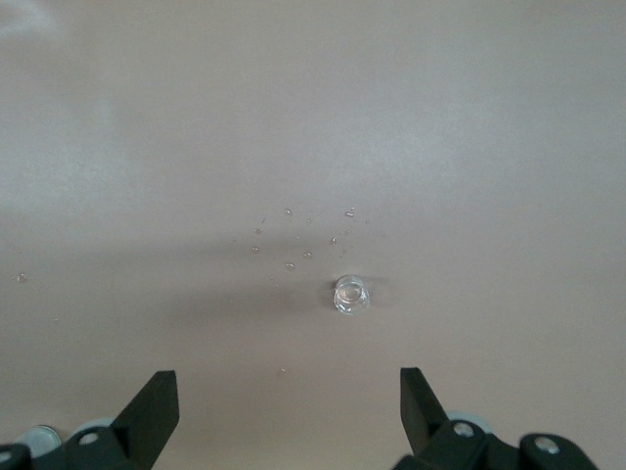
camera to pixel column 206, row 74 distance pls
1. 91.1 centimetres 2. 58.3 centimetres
2. 58.3 centimetres

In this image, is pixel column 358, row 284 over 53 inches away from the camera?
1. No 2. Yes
1. No

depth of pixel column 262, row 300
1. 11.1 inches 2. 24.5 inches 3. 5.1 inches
2. 24.5 inches

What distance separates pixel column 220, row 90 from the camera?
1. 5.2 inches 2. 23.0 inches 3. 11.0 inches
2. 23.0 inches

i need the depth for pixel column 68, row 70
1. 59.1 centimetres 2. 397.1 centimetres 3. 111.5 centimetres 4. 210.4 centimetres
1. 59.1 centimetres

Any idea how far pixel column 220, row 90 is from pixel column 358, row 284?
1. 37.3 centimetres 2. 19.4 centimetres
1. 37.3 centimetres

